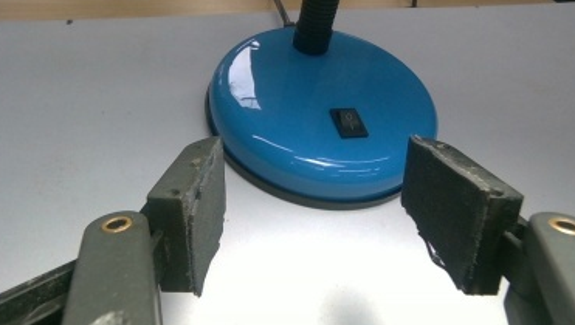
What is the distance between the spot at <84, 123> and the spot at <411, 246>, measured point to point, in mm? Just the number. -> 188
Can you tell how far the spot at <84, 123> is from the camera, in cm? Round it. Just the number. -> 19
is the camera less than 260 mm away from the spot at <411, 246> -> Yes.
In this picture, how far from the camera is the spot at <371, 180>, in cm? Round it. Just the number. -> 17
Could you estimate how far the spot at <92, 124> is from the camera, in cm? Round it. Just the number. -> 19
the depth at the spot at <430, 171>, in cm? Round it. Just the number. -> 9
